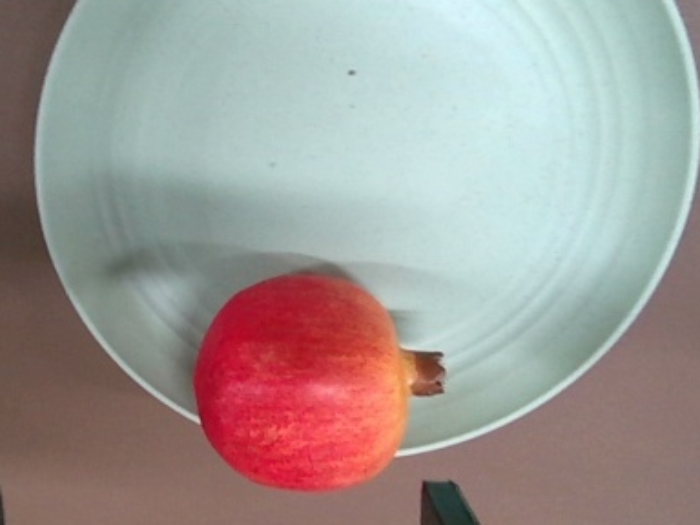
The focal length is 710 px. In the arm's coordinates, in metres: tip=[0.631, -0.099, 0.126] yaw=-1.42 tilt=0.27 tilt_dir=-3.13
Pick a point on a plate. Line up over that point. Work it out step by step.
Plate: pixel (401, 73)
Spot straight below the gripper: (233, 331)
Gap right in the image ≈ 0.057 m
Gap up in the image ≈ 0.078 m
Image right, in the arm's axes = (cos(yaw), sin(yaw)) = (cos(-1.42), sin(-1.42)) = (0.150, -0.989)
Image up, in the arm's axes = (-sin(yaw), cos(yaw)) = (0.989, 0.150)
Move = gap right × image right + gap up × image up = 0.057 × (0.150, -0.989) + 0.078 × (0.989, 0.150) = (0.086, -0.045) m
Target = tip + move = (0.631, -0.099) + (0.086, -0.045) = (0.717, -0.144) m
Length of the move = √(0.086² + (-0.045)²) = 0.097 m
Lined up before the move (within 0.02 m)? 0.097 ≥ 0.02, so no
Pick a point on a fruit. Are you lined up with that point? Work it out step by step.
Fruit: pixel (301, 380)
Spot straight below the gripper: (233, 331)
Gap right in the image ≈ 0.023 m
Gap up in the image ≈ -0.010 m
Image right, in the arm's axes = (cos(yaw), sin(yaw)) = (cos(-1.42), sin(-1.42)) = (0.150, -0.989)
Image up, in the arm's axes = (-sin(yaw), cos(yaw)) = (0.989, 0.150)
Move = gap right × image right + gap up × image up = 0.023 × (0.150, -0.989) + (-0.010) × (0.989, 0.150) = (-0.006, -0.024) m
Target = tip + move = (0.631, -0.099) + (-0.006, -0.024) = (0.625, -0.123) m
Length of the move = √((-0.006)² + (-0.024)²) = 0.025 m
Lined up (within 0.02 m)? 0.025 ≥ 0.02, so no
